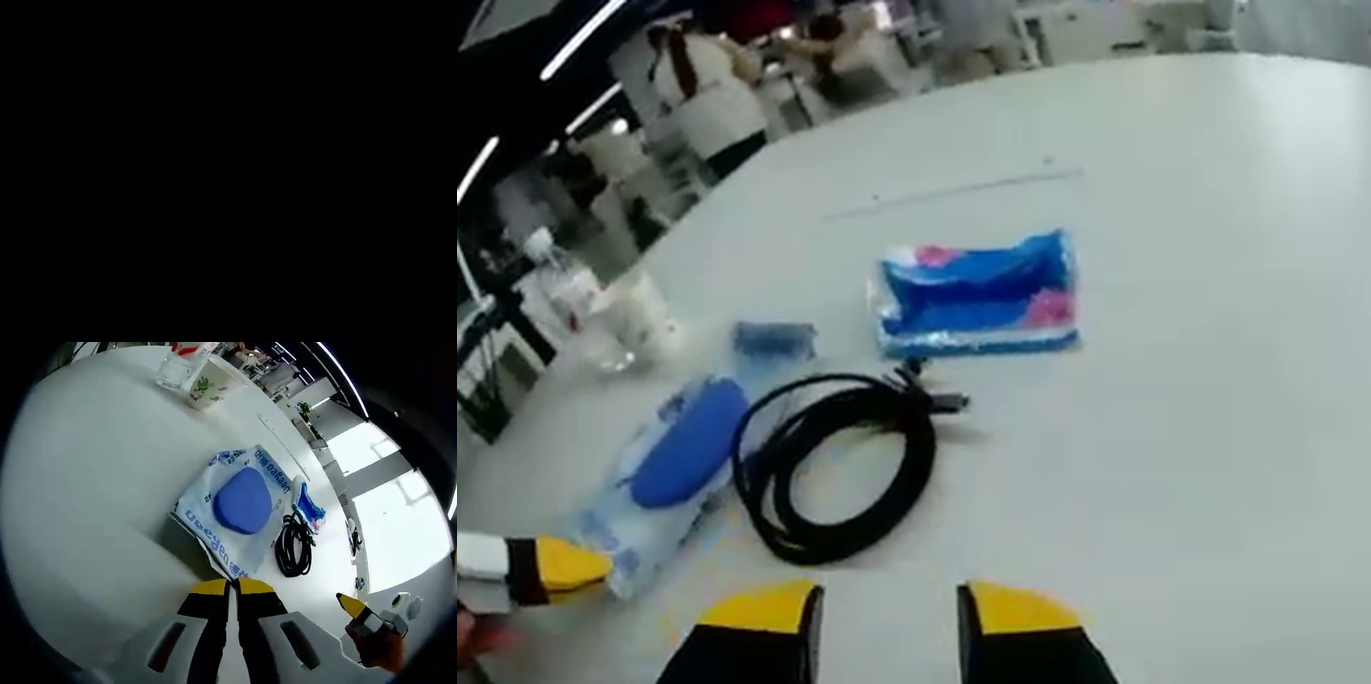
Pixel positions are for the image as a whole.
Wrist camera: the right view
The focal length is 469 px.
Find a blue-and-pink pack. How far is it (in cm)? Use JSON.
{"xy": [978, 294], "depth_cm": 28.4}
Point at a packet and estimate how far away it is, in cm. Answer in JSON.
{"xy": [672, 468], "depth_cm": 28.3}
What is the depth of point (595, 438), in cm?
37.7
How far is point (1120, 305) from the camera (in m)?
0.253
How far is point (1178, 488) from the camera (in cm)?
16.4
